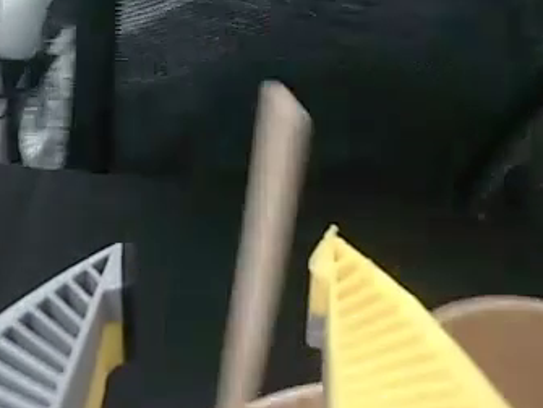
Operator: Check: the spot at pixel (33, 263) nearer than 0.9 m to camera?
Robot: yes
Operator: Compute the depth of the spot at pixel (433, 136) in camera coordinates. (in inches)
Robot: roughly 26.5 in
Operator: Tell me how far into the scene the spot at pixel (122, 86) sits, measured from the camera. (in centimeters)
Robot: roughly 55.9 cm
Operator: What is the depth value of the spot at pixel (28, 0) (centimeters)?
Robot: roughly 76.8 cm
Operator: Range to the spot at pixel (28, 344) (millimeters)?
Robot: roughly 102 mm
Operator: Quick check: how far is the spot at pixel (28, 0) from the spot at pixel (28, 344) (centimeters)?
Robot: roughly 74.6 cm
